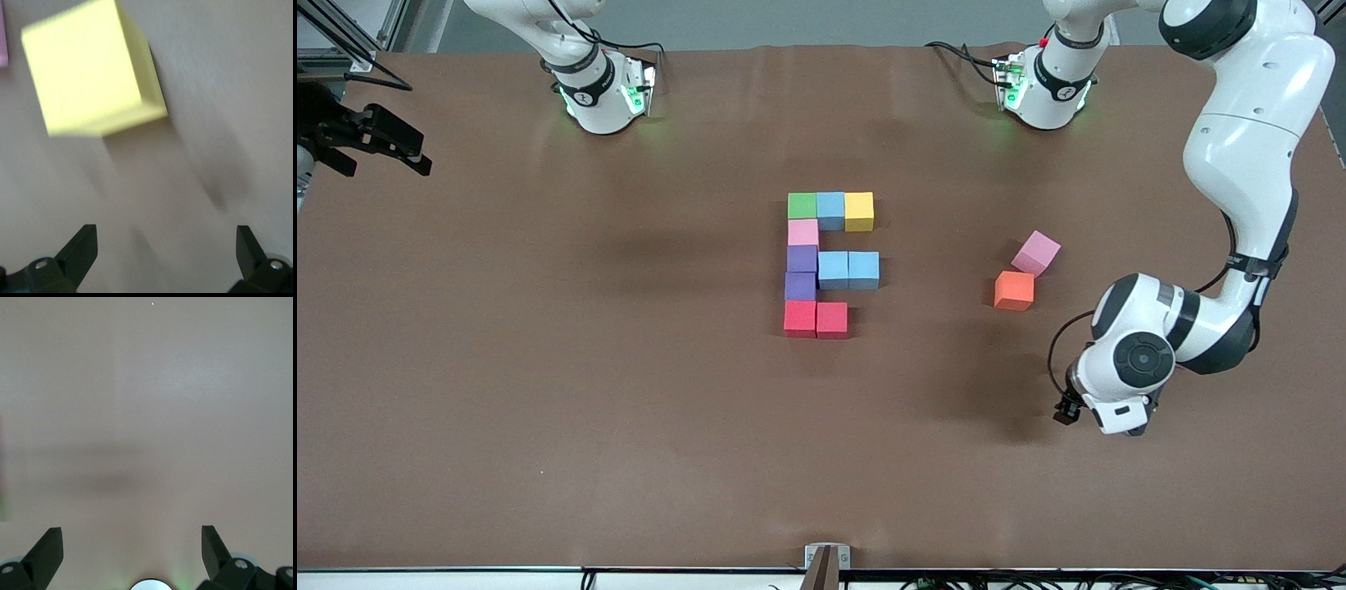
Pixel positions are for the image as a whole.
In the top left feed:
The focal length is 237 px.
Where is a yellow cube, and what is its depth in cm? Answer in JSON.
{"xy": [91, 67], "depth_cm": 13.2}
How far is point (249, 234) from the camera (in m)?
0.134
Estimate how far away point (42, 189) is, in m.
0.210
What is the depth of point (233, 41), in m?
0.177
